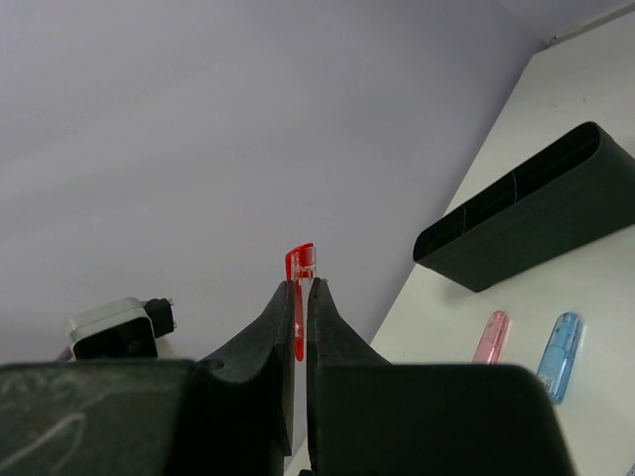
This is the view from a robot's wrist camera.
What depth does the camera see the surface at (49, 166) at, in centimeters? -> I'd estimate 56.5 centimetres.
Which of the surface at (472, 343) or the surface at (343, 423) is the shorter distance from the camera? -> The surface at (343, 423), it seems.
Is the surface at (553, 202) in front of the surface at (596, 412), as seen from the camera? True or false? -> false
What's the range from the camera to the surface at (526, 148), in centimeters? -> Its depth is about 57.4 centimetres.
distance camera the surface at (320, 183)
(Unit: centimeters) -> 66.2 centimetres or so.
